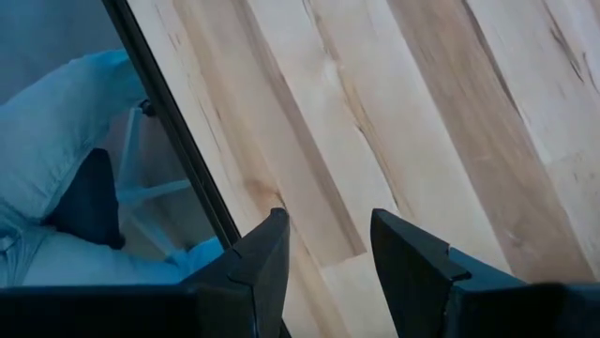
- measured distance the spot at [577, 307] to the spot at [356, 268] (millimetres): 216
- the spot at [315, 316] compared to the spot at [438, 212], nearer: spot at [438, 212]
- the spot at [502, 307] camera depth (millimetres): 46
- range delta the spot at [356, 268] minus the spot at [577, 307] (millimetres): 206
